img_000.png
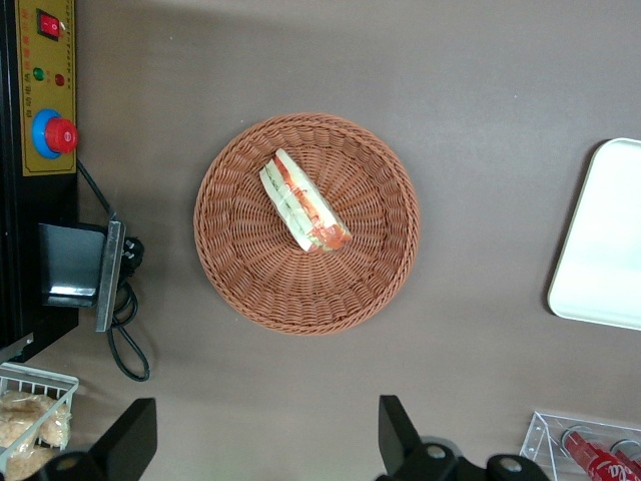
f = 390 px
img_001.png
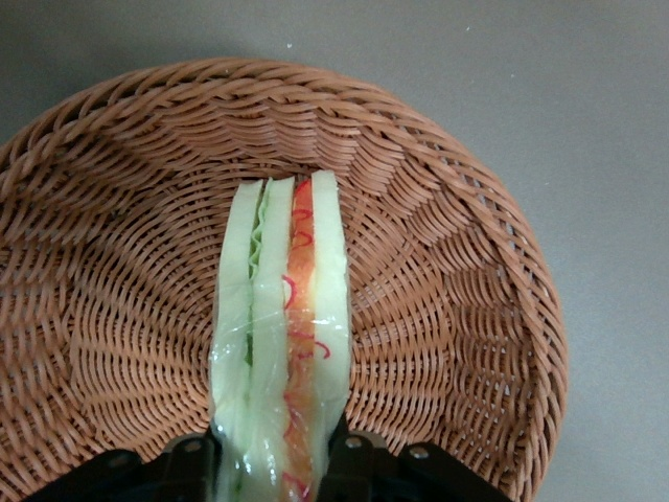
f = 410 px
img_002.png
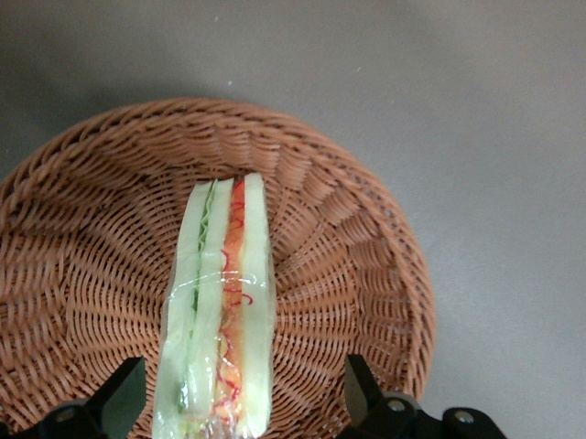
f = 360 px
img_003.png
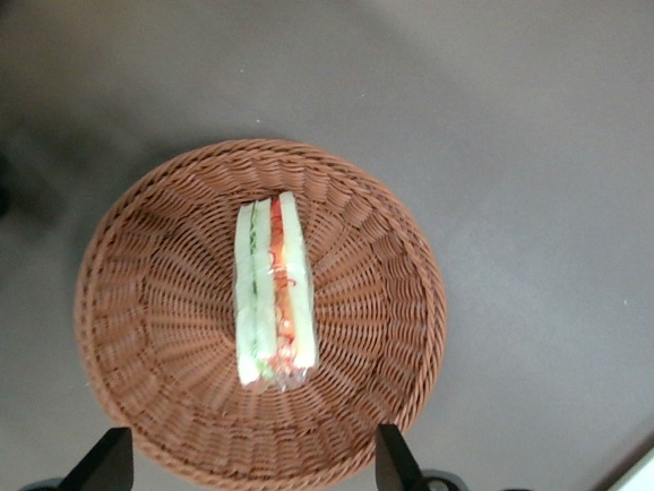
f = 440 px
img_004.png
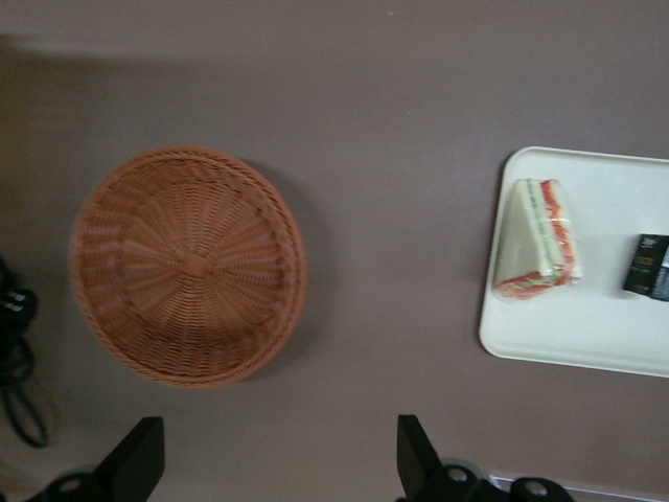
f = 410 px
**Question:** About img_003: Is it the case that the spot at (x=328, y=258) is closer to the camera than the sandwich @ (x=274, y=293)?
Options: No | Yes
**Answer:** No

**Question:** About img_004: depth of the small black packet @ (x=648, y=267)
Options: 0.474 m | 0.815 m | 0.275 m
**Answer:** 0.474 m

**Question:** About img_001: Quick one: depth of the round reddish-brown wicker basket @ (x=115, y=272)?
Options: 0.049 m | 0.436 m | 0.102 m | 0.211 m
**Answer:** 0.211 m

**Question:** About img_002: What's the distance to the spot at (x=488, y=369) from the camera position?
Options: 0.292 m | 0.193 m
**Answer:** 0.292 m

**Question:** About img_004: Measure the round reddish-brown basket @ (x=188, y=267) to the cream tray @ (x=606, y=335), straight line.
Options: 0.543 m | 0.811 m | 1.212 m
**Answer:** 0.543 m

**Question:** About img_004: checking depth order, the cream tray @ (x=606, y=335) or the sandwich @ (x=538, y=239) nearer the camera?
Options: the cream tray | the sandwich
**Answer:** the sandwich

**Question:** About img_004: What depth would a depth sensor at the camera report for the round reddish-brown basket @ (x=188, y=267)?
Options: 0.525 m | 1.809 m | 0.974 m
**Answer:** 0.525 m

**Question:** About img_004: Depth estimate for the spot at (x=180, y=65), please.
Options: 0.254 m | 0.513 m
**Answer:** 0.513 m

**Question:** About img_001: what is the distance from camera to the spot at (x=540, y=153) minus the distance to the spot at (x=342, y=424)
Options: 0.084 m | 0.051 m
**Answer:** 0.084 m

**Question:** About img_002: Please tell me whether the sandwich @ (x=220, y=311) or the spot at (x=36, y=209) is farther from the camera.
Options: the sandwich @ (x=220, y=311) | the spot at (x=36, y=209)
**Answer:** the spot at (x=36, y=209)

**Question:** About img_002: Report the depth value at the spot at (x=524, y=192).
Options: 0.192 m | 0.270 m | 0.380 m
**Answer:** 0.270 m

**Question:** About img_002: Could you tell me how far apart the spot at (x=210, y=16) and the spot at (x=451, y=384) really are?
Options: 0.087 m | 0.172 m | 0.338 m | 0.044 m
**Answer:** 0.338 m

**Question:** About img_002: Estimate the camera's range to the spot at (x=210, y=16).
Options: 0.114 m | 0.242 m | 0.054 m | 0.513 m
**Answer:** 0.242 m

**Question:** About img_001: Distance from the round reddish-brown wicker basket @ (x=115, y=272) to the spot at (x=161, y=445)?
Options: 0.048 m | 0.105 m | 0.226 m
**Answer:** 0.105 m

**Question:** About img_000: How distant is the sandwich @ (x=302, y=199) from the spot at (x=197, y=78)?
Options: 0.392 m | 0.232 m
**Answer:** 0.232 m

